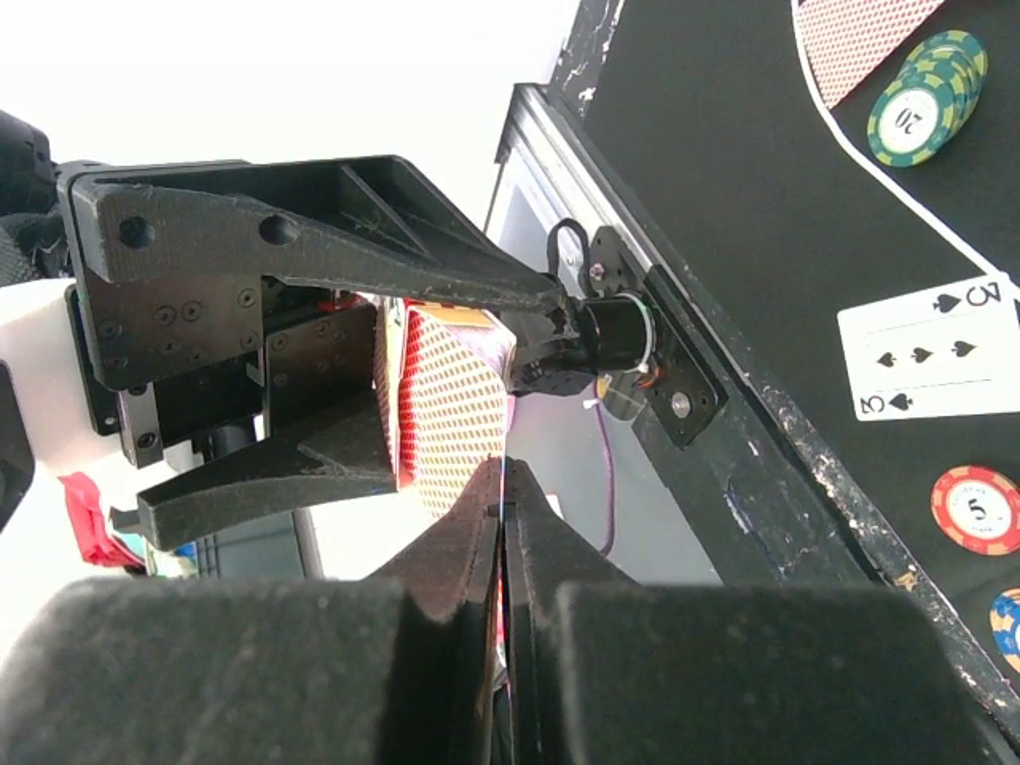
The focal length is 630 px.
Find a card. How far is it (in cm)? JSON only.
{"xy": [929, 351], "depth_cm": 31.1}
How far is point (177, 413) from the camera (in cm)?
19.7
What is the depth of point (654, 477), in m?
0.541
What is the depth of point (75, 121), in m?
0.531
